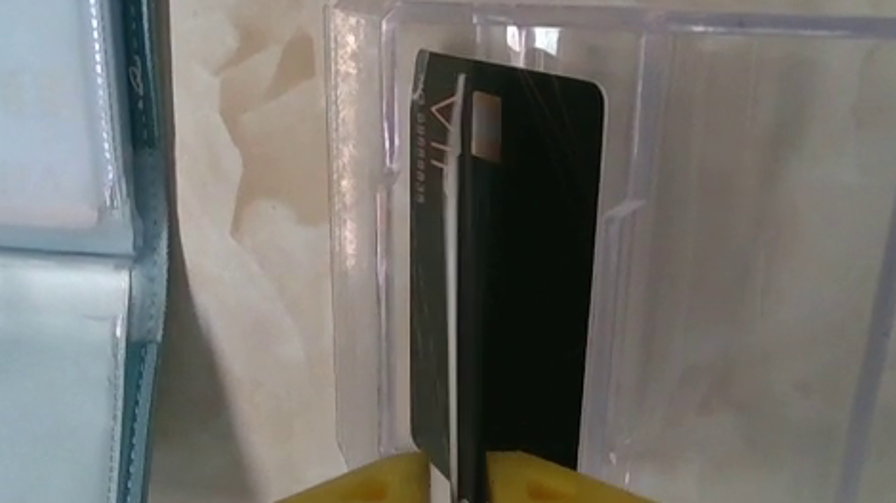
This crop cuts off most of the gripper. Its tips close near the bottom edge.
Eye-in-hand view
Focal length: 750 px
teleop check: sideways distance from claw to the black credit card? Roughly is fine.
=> Right: 11 millimetres.
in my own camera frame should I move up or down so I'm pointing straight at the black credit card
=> Up.
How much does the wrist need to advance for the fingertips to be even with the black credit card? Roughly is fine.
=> 32 millimetres.
